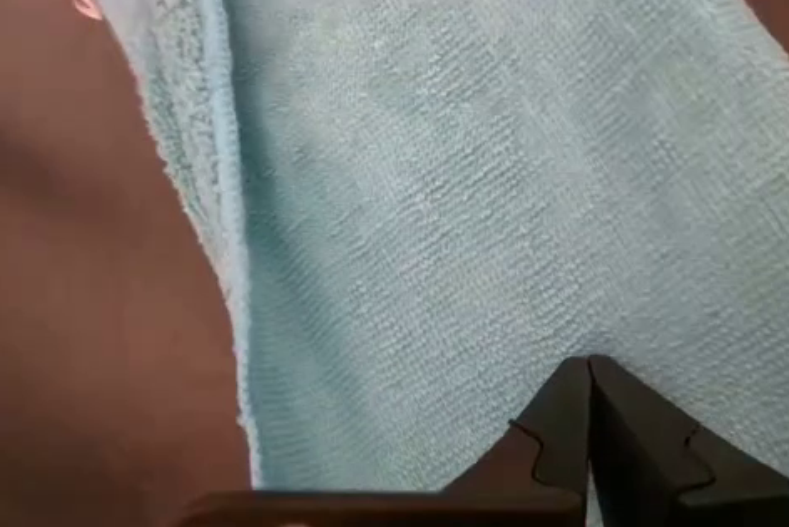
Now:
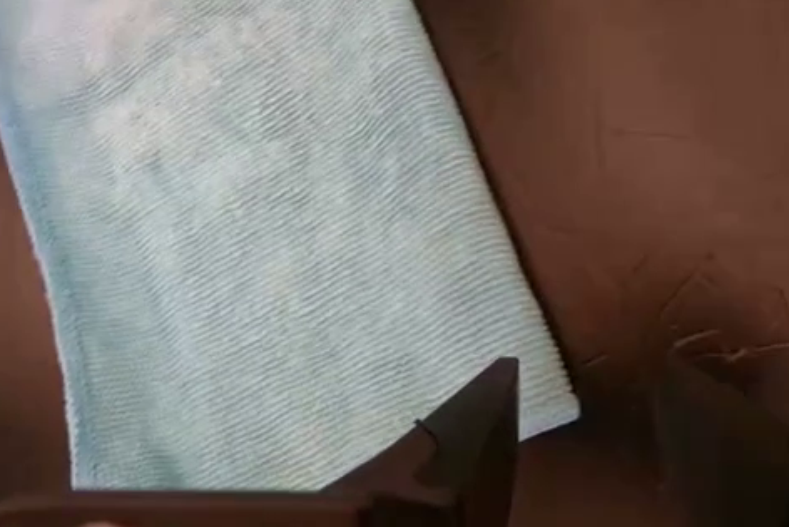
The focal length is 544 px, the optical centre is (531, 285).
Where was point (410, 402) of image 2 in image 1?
hidden
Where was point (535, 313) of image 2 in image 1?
moved
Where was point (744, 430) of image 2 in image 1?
on the gripper
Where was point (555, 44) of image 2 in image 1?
out of view
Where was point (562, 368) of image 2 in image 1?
moved
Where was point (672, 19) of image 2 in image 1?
out of view
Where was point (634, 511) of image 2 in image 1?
out of view
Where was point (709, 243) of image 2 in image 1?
out of view
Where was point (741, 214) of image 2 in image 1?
out of view
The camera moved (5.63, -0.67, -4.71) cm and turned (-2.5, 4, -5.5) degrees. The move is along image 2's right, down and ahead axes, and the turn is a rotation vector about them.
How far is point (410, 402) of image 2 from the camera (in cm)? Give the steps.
Match in image 1: hidden, so can't triangulate
Depth ≈ 14.6 cm
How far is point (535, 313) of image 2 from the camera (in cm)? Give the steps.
Match in image 1: it moved, so can't triangulate
Depth ≈ 14.1 cm
